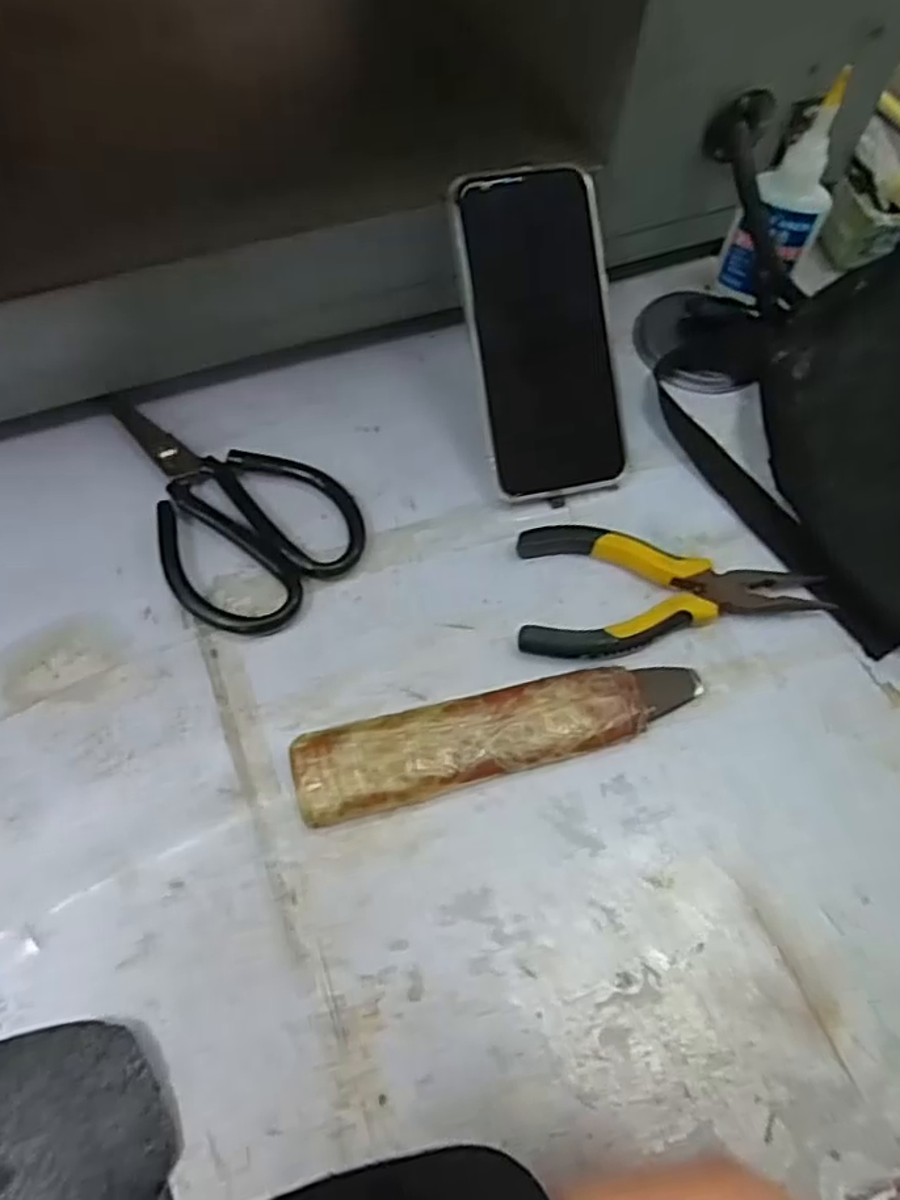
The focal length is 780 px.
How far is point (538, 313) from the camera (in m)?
0.41
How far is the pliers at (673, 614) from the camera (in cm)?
39.1
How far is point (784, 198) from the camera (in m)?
0.43
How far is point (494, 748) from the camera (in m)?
0.34
